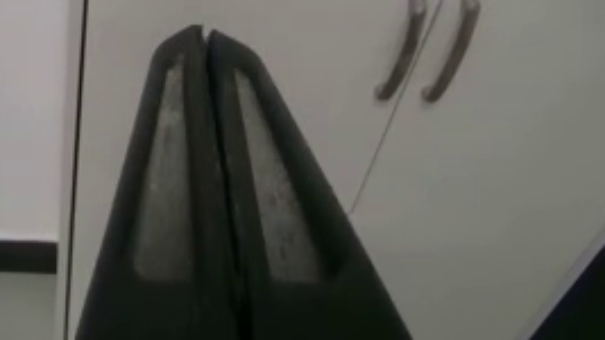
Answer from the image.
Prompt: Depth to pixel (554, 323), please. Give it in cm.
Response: The camera is 124.2cm from pixel (554, 323).

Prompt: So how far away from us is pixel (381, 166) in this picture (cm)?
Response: It's about 73.6cm away.

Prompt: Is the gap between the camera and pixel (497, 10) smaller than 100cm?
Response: yes

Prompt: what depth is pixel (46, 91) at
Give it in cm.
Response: Around 96.7cm.

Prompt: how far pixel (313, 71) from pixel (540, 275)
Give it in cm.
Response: About 43.4cm.

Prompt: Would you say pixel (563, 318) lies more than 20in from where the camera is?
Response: yes

